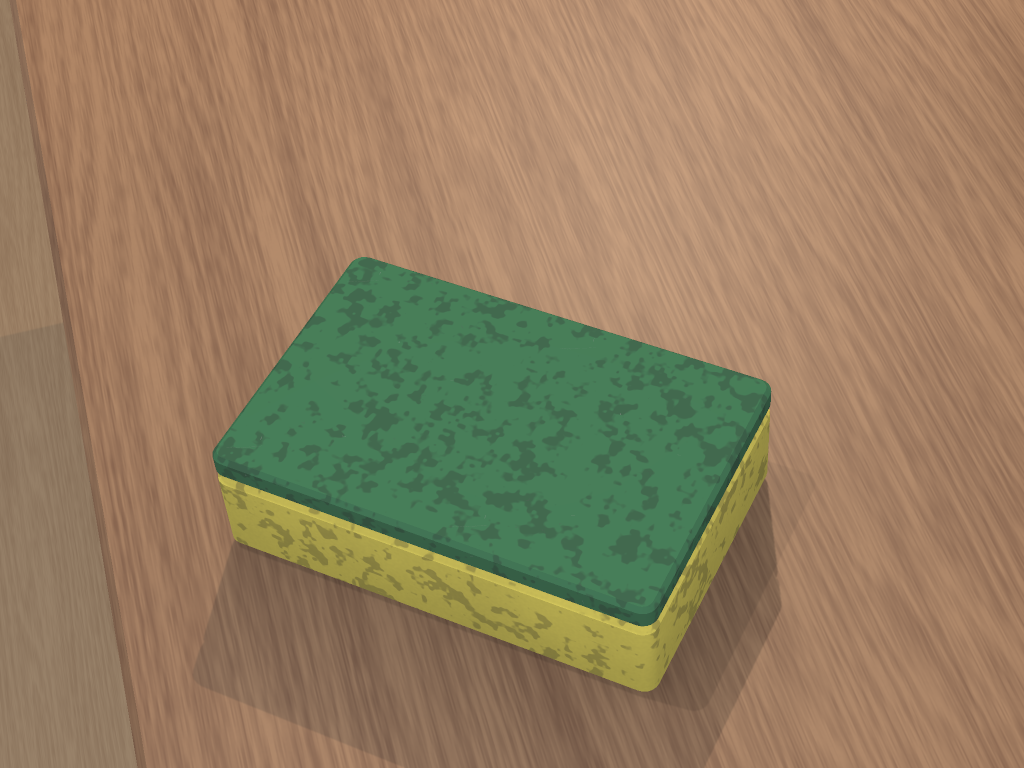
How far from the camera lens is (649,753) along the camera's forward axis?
410mm

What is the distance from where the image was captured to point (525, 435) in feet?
1.404

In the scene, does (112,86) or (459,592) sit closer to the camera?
(459,592)

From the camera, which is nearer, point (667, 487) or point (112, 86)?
point (667, 487)

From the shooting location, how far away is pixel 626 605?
39.9cm

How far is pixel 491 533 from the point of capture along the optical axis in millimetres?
412

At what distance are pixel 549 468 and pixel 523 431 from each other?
11mm

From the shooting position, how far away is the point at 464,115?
540 millimetres

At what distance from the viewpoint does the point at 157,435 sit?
0.473m

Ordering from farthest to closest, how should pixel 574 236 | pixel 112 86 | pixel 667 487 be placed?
pixel 112 86 → pixel 574 236 → pixel 667 487

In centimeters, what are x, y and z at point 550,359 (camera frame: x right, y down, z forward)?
(0.8, -0.5, 44.1)

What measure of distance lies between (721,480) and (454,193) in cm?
13.4

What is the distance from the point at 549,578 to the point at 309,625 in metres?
0.060

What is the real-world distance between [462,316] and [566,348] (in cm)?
2.5

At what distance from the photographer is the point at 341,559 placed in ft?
1.424

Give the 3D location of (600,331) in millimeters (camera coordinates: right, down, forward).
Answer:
(19, -11, 446)

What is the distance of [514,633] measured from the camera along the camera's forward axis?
16.69 inches

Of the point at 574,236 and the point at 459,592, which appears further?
the point at 574,236

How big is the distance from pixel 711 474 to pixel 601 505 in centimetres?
2.3

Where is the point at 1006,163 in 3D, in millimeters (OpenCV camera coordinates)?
(122, -54, 516)

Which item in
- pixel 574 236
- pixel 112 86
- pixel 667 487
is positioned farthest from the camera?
pixel 112 86

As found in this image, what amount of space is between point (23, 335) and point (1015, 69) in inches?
43.01

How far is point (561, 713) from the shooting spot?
1.371 ft
